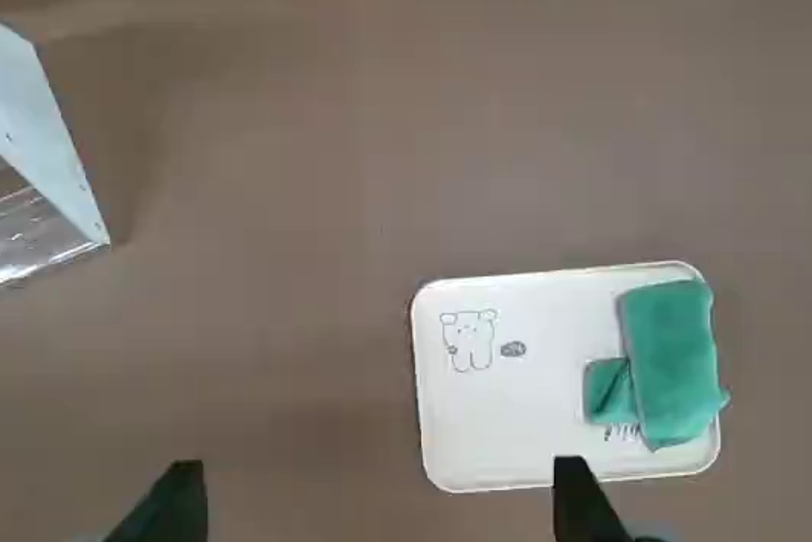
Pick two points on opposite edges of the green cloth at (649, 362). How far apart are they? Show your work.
True size ≈ 16.1 cm
Edges: (638, 289), (663, 445)
Apparent size = √((663 - 638)² + (445 - 289)²) = 158 px
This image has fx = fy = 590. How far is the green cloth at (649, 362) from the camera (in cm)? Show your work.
Depth = focal length · true size / apparent size = 590 · 16.1 / 158 = 60.1 cm
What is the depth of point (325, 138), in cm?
63.2
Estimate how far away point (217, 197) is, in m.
0.633
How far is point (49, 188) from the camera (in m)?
0.552
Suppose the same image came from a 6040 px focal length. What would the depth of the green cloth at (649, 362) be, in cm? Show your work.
Depth = focal length · true size / apparent size = 6040 · 16.1 / 158 = 615.5 cm
